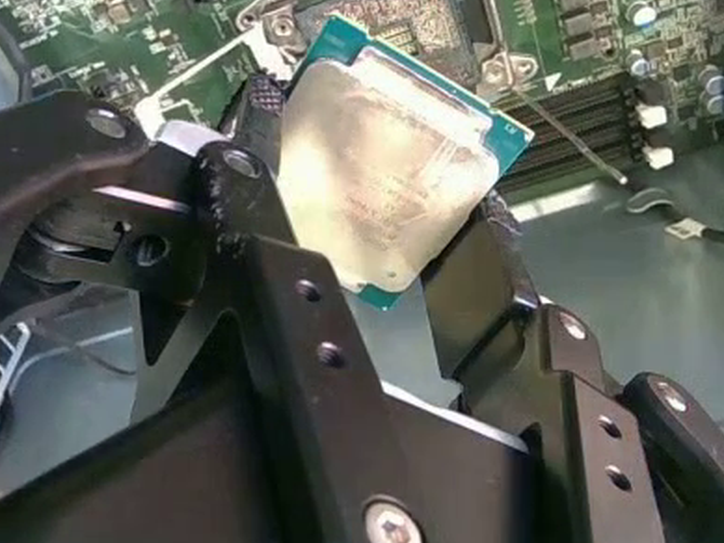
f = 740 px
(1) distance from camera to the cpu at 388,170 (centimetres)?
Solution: 14.1 centimetres.
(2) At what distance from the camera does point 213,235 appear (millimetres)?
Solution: 97 millimetres.
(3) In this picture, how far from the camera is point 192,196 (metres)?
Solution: 0.108 metres.
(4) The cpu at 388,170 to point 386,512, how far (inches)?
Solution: 3.4 inches.
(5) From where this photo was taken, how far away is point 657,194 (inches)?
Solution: 12.1 inches.
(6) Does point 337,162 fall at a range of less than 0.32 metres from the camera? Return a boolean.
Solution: True
